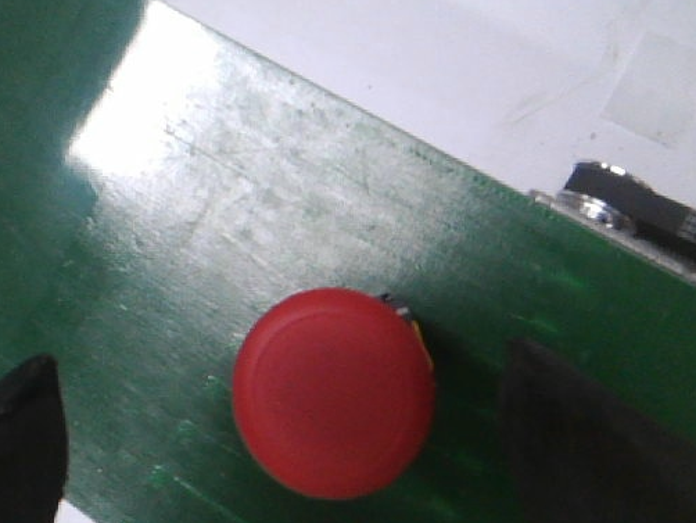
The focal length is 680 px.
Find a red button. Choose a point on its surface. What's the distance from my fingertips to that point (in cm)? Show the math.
Where the fingertips would meet: at (292, 403), depth ≈ 11.7 cm
Red button: at (333, 376), depth ≈ 13.1 cm
Ahead = object depth - fingertip depth = 13.1 - 11.7 = 1.4 cm
Right of the fingertips ≈ 0.8 cm
Down from the fingertips ≈ -0.1 cm
Distance = √(ahead² + right² + down²) = √(1.4² + 0.8² + (-0.1)²) = 1.6 cm
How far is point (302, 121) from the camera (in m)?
0.212
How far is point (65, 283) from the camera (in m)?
0.216
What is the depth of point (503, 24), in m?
0.279
